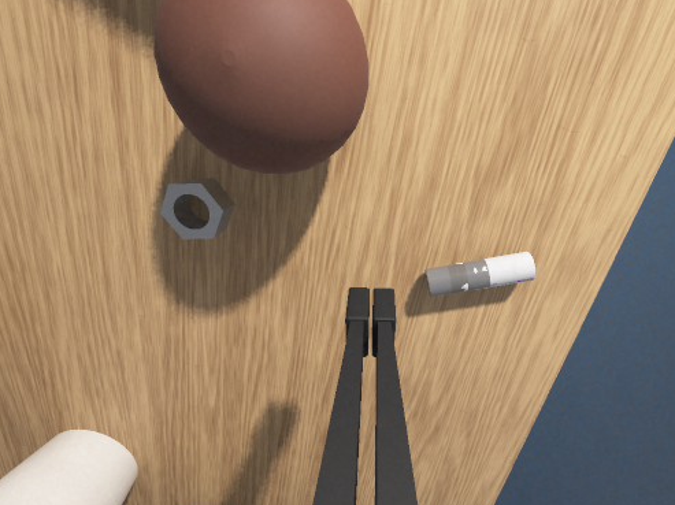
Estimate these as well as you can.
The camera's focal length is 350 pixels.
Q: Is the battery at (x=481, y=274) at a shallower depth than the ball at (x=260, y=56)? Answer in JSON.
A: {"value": false}
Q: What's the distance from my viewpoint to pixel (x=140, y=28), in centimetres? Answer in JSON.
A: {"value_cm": 15.4}
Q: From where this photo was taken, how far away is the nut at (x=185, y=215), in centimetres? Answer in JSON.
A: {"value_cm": 17.5}
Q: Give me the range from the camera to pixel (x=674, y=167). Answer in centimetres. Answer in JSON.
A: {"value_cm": 73.2}
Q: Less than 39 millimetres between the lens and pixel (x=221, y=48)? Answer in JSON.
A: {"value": false}
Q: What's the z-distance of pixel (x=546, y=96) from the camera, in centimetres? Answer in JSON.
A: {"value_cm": 13.9}
